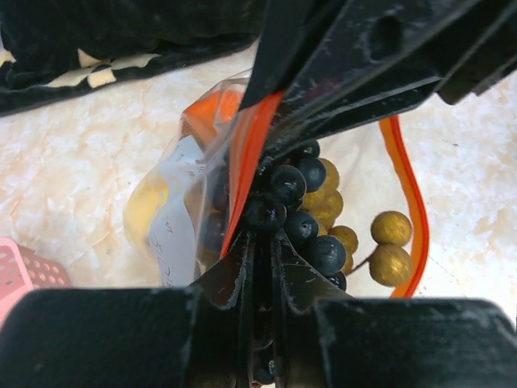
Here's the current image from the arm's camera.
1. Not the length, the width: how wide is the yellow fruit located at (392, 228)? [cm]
1.9 centimetres.
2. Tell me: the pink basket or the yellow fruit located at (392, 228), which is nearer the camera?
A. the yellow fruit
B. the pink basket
A.
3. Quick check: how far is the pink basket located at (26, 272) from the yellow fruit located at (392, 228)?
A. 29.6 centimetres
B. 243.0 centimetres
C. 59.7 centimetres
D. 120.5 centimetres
A.
